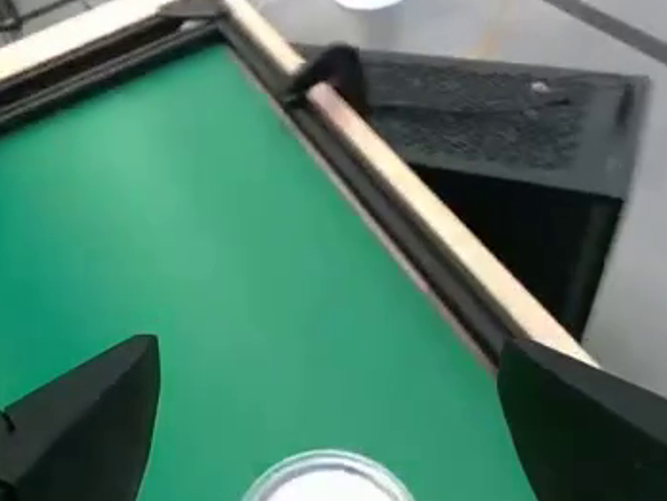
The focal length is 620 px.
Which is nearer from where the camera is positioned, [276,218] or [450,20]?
[276,218]

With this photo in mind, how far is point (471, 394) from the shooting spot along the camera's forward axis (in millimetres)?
340

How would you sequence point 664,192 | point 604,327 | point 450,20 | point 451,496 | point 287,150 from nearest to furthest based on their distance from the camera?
point 451,496
point 287,150
point 604,327
point 664,192
point 450,20

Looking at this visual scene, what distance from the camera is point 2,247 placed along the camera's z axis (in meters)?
0.454

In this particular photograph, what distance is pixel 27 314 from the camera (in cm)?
40.9

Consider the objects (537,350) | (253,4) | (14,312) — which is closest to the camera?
(537,350)

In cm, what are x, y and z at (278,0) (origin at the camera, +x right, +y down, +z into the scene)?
(-21.4, -94.2, 234.0)

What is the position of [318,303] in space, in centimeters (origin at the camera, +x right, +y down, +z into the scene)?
(-1.1, 3.3, 39.1)

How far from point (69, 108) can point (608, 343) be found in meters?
1.118

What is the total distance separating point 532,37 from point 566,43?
10.5 centimetres

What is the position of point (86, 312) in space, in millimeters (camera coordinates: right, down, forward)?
(-167, 42, 404)

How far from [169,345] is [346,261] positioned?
12.6cm

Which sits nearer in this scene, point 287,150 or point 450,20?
point 287,150

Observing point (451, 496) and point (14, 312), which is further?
point (14, 312)

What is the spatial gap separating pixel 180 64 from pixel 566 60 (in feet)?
5.278

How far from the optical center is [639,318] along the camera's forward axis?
1315mm

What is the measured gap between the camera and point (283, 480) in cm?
18.5

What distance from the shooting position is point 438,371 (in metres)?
0.351

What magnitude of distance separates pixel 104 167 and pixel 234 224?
5.58 inches

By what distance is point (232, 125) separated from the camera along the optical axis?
0.513 metres

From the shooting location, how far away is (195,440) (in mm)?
338

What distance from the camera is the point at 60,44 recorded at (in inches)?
24.63

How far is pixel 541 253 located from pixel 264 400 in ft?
2.005
